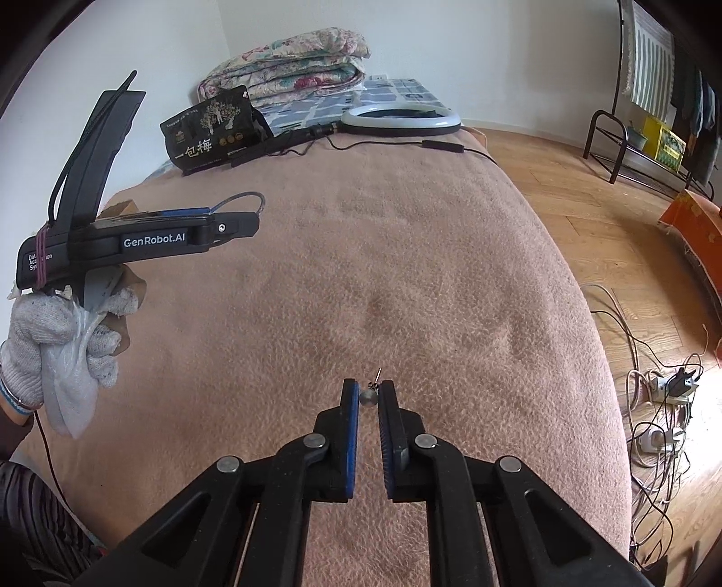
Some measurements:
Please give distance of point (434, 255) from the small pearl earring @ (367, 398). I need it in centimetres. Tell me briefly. Somewhere around 15.7 cm.
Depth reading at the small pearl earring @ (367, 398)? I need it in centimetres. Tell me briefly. It's roughly 12.4 cm from the lens.
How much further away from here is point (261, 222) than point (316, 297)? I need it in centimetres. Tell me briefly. It's 7.6 cm farther away.
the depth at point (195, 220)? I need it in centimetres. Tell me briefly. I'd estimate 12.1 cm.
